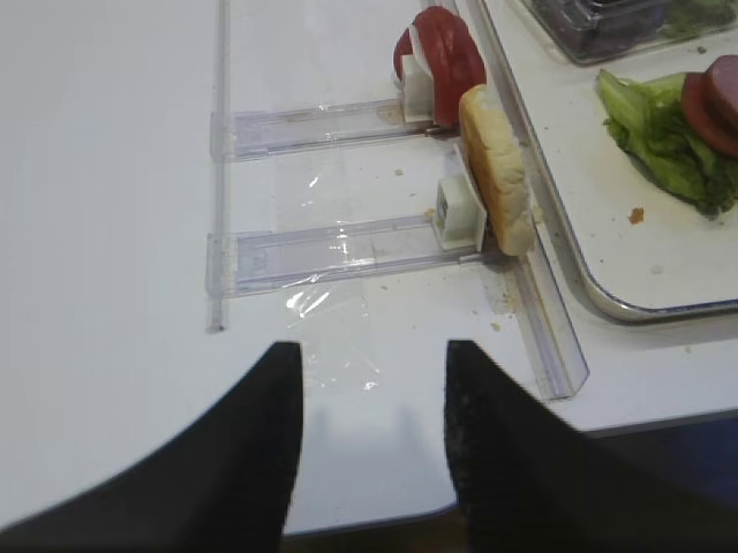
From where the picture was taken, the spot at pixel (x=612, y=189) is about 34.3 cm away.
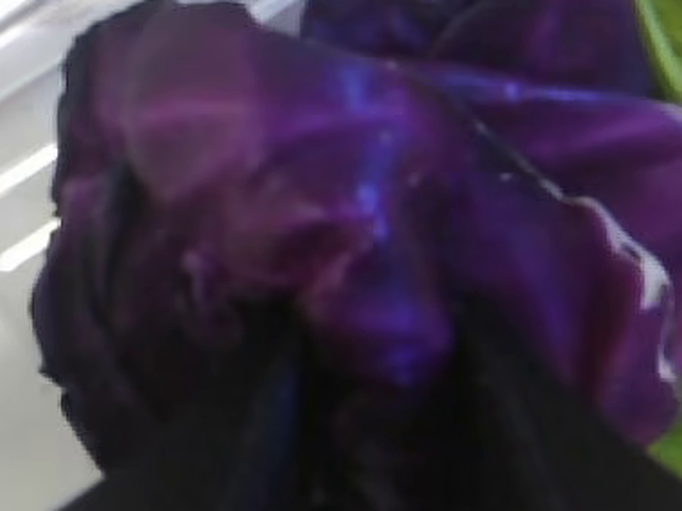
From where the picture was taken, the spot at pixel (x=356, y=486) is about 10.3 cm away.
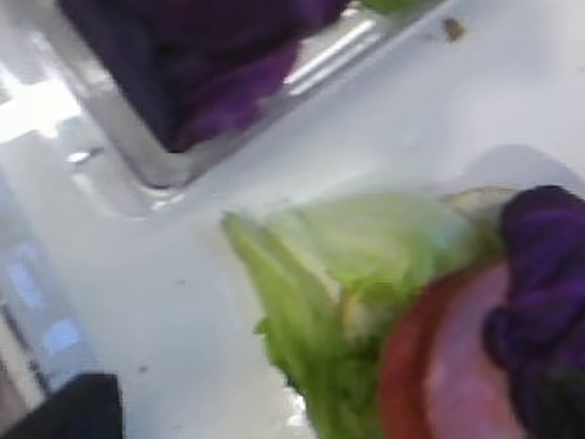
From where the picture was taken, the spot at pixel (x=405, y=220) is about 23.7 cm away.
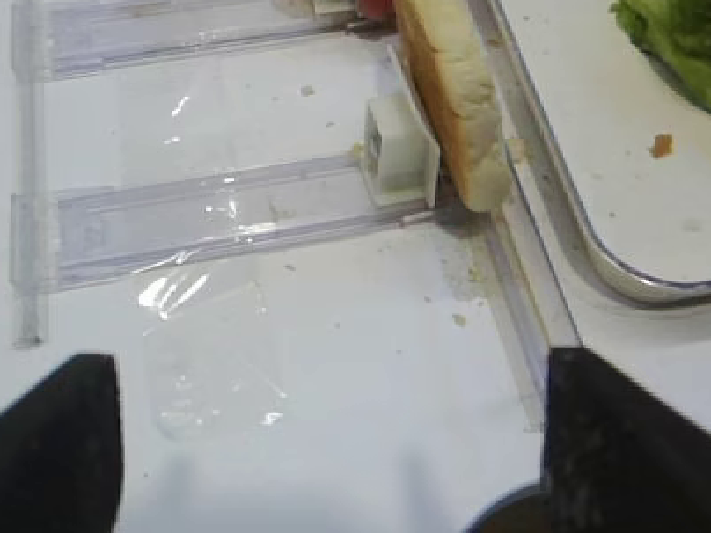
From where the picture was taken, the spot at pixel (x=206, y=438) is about 28.2 cm away.
